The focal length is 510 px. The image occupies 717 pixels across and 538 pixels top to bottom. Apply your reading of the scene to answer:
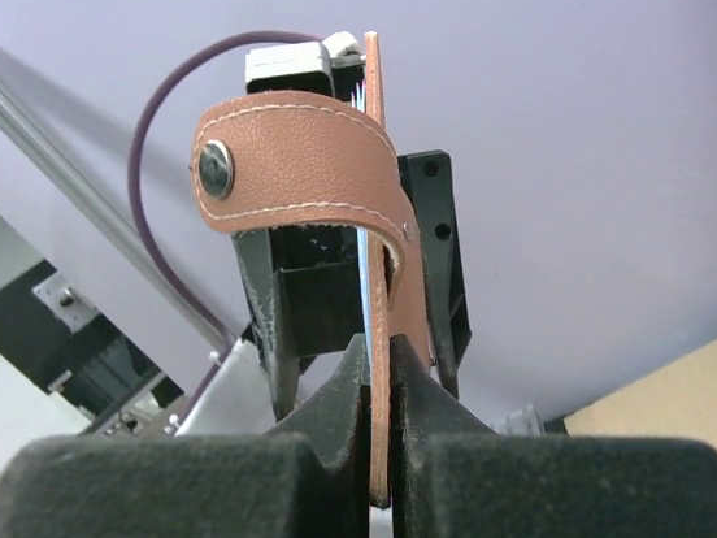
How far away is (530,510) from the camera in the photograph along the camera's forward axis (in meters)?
0.030

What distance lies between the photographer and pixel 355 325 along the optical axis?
25.6 cm

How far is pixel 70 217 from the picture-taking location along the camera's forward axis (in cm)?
94.7

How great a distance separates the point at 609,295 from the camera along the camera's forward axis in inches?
26.65

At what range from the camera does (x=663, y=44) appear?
55.4 cm

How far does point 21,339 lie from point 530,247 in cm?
102.1

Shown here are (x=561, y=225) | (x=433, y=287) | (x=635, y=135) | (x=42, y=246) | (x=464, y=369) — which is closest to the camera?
(x=433, y=287)

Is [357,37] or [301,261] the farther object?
[357,37]

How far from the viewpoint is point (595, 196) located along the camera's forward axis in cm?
62.8

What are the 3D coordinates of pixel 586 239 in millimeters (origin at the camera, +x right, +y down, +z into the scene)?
(298, -38, 652)

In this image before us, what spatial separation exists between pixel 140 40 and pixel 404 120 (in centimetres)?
33.3

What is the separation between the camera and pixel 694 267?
64.0 cm

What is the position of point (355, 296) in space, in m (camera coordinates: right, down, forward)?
(-0.001, 0.014, 0.252)

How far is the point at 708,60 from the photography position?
1.812ft

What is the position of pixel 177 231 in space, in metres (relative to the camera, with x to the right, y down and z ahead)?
(-0.258, -0.052, 0.744)

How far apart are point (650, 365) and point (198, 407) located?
0.625 meters

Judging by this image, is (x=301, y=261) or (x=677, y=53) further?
(x=677, y=53)

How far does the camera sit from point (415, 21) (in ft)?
1.908

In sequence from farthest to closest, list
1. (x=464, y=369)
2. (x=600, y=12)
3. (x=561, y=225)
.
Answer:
(x=464, y=369)
(x=561, y=225)
(x=600, y=12)

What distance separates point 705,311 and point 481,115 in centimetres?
40.7

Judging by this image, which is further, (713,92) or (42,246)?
(42,246)

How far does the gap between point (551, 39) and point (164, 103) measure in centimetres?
47.6

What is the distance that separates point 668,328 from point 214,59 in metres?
0.691
